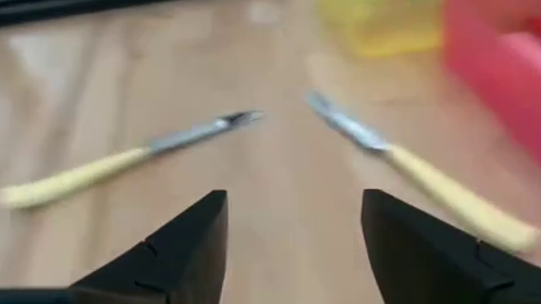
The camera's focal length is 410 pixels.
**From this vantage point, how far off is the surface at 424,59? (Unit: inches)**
about 16.1 in

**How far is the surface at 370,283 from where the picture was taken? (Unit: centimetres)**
about 24.2 cm

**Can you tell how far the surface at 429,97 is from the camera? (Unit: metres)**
about 0.364 m

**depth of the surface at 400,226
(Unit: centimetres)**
about 8.5 cm

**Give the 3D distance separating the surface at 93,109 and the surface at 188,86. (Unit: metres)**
about 0.095 m

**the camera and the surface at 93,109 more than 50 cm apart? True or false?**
false

